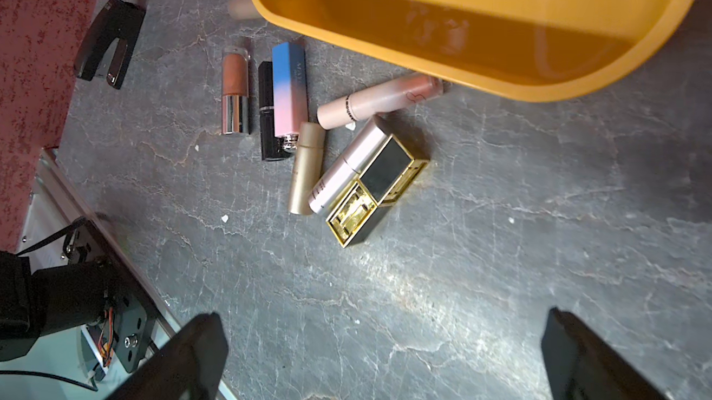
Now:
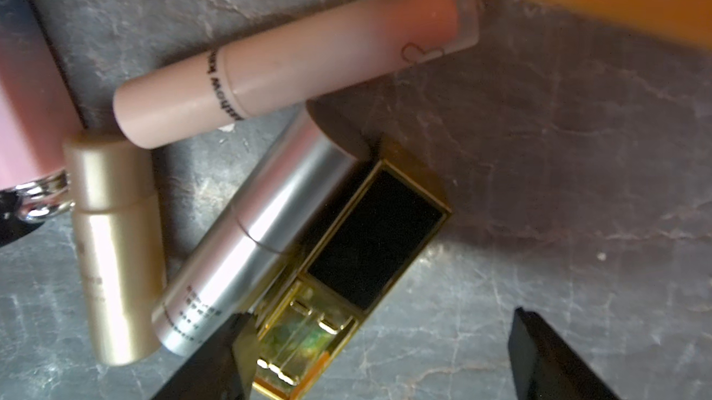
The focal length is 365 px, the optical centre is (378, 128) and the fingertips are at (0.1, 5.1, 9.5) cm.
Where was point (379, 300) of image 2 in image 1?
[388, 202]
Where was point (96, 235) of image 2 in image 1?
[301, 155]
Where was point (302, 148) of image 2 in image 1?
[369, 130]
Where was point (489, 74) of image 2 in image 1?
[453, 113]
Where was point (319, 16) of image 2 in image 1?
[383, 84]
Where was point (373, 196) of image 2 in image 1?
[388, 149]
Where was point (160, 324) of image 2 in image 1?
[310, 197]
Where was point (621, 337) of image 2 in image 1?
[527, 282]
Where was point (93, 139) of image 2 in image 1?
[310, 121]
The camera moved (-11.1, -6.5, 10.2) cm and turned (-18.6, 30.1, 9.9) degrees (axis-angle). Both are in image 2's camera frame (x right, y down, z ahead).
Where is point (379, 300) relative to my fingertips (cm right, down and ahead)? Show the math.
Same point in image 1: (388, 202)
Lens distortion: small
Corrected for the turn = (388, 202) rotated by (18.6, -30.1, -9.9) degrees = (184, 97)
Parallax in y = 97 - 300 = -203 px
Pixels from centre = 97 - 128 = -31 px
Depth = (focal length * move down - pixels from centre * move ahead) / parallax = (365 * (-6.5) - (-31) * 10.2) / (-203) = (-2372.5 - (-316.2)) / (-203) = -2056.3 / (-203) = 10.1 cm
Right of the camera ≈ 0.0 cm
Down from the camera ≈ 4.4 cm
Offset = (right, down, depth) - fingertips = (0.0, 4.4, 10.1) - (0.1, 5.1, 9.5) = (-0.1, -0.7, 0.6) cm
Between the fingers? maybe
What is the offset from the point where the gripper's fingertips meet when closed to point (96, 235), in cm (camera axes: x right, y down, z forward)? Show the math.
Same point in image 1: (301, 155)
Lens distortion: small
Corrected for the turn = (301, 155) rotated by (18.6, -30.1, -9.9) degrees = (39, 60)
Parallax in y = 60 - 235 = -175 px
Pixels from centre = 60 - 128 = -68 px
Depth = (focal length * move down - pixels from centre * move ahead) / parallax = (365 * (-6.5) - (-68) * 10.2) / (-175) = (-2372.5 - (-693.6)) / (-175) = -1678.9 / (-175) = 9.6 cm
Right of the camera ≈ -7.5 cm
Down from the camera ≈ 2.6 cm
Offset = (right, down, depth) - fingertips = (-7.5, 2.6, 9.6) - (0.1, 5.1, 9.5) = (-7.6, -2.5, 0.1) cm
Between the fingers? no
